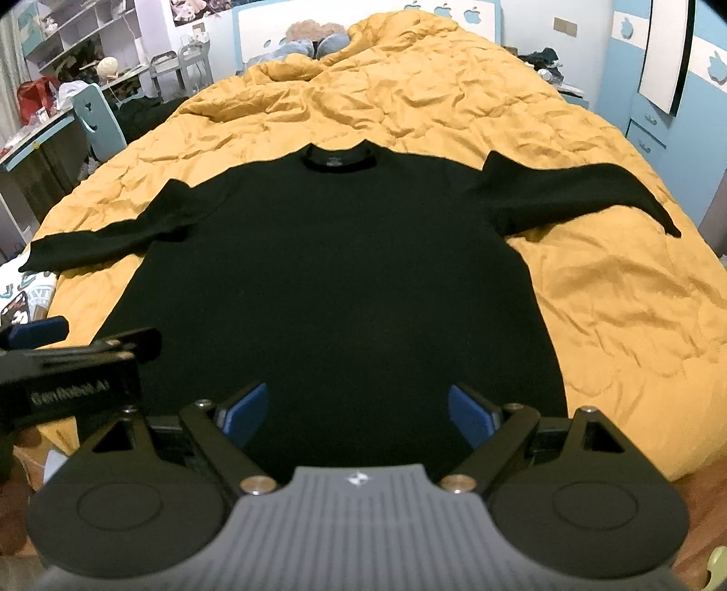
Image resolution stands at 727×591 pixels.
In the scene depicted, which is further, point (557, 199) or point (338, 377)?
point (557, 199)

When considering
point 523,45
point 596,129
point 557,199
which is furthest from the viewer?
point 523,45

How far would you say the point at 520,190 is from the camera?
18.55 inches

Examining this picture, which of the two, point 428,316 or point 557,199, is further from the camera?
point 557,199

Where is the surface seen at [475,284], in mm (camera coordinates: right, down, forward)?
(120, -23, 343)

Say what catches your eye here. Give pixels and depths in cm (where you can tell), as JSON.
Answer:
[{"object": "black long-sleeved sweater", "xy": [336, 273], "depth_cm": 36.9}, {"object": "blue wardrobe", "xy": [672, 91]}, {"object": "yellow quilt", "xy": [613, 296], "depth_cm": 32.8}]

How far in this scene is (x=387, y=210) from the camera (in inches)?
18.46

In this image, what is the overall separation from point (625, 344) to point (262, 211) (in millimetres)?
526

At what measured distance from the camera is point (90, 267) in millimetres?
457

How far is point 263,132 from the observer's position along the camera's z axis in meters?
0.771

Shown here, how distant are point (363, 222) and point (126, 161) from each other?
2.443ft

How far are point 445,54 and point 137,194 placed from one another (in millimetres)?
923

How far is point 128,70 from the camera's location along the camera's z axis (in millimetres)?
1331

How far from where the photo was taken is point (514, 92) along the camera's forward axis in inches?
24.85

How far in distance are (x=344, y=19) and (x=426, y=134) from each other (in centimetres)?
146.2

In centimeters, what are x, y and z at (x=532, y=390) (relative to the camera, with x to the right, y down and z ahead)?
(14.3, 7.0, 25.2)

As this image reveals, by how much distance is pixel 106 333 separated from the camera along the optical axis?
12.49 inches

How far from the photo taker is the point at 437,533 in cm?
4.3
